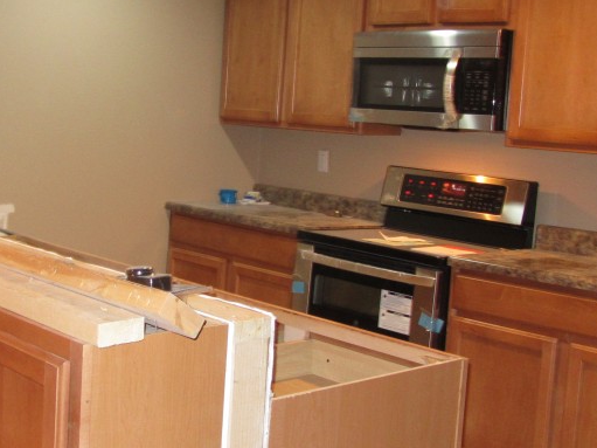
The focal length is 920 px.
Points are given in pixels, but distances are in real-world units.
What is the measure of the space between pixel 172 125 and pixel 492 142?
162cm

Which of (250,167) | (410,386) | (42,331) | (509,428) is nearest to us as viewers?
(42,331)

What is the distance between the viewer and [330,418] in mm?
1696

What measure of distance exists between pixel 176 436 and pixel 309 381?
2.13 ft

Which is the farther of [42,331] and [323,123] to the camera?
[323,123]

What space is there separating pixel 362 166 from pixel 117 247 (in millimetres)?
1311

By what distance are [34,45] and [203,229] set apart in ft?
4.03

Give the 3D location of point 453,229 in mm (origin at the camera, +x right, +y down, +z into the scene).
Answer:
(678, 24, 4168)

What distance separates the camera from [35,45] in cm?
413

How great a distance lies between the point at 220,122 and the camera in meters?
5.01

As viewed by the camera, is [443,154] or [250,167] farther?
[250,167]

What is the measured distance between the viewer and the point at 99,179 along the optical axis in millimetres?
4485

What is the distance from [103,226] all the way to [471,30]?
197 centimetres

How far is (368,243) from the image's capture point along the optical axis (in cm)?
386

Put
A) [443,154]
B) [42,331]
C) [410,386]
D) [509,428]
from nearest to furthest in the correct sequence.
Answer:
[42,331], [410,386], [509,428], [443,154]

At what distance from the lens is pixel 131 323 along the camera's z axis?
4.52ft

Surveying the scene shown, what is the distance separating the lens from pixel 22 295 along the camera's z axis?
1501mm

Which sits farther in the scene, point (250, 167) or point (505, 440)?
point (250, 167)

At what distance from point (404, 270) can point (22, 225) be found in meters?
1.77

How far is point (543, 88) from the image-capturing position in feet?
12.1

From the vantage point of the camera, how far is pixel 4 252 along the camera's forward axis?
182 centimetres

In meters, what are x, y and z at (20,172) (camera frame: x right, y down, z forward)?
(-1.28, -0.24, 4.15)

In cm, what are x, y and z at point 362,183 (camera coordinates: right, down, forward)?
(32, -21, 475)
